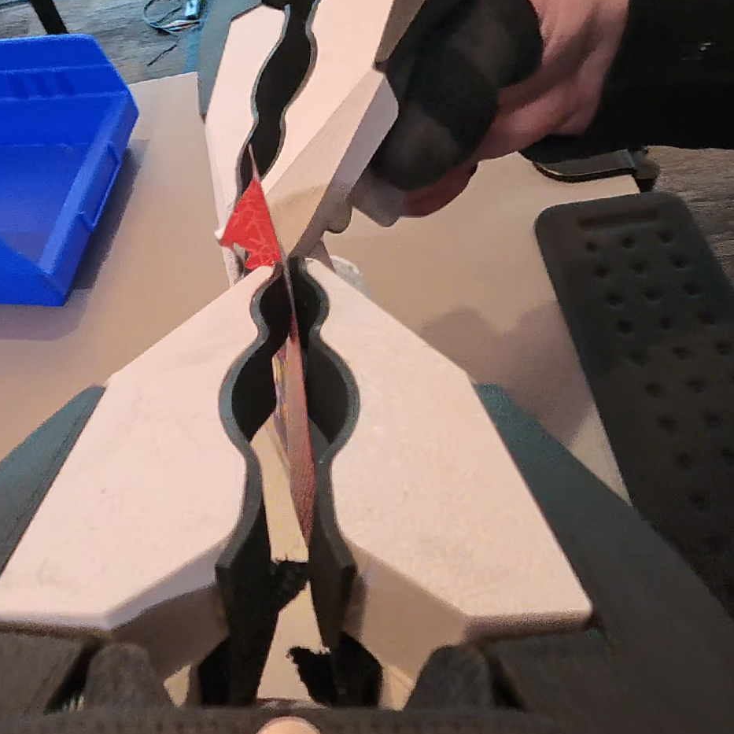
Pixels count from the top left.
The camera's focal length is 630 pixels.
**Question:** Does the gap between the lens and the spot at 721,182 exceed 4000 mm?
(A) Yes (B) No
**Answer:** (B)

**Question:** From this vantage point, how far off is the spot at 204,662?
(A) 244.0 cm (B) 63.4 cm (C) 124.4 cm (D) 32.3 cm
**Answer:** (D)

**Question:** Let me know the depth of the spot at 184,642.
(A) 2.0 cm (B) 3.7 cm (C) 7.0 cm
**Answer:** (C)

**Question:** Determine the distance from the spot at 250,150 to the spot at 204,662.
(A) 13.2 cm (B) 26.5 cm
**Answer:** (B)

